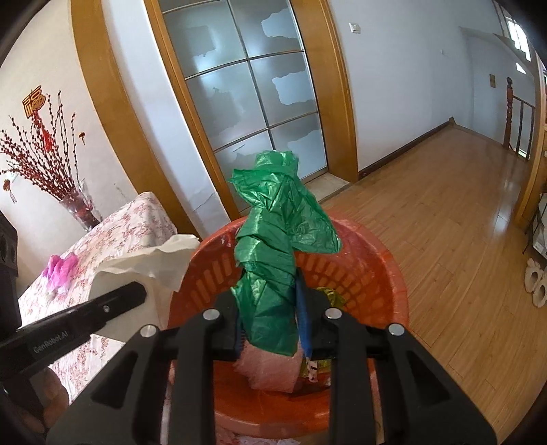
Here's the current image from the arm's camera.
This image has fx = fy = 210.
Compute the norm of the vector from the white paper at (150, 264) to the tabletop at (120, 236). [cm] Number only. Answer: 35.3
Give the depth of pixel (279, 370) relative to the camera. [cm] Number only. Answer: 24.2
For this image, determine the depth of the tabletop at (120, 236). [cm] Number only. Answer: 38.1
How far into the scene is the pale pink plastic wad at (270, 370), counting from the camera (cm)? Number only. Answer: 23.8
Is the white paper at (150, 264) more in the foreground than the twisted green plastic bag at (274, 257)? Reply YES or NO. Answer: NO
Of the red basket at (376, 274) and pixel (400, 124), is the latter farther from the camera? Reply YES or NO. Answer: YES
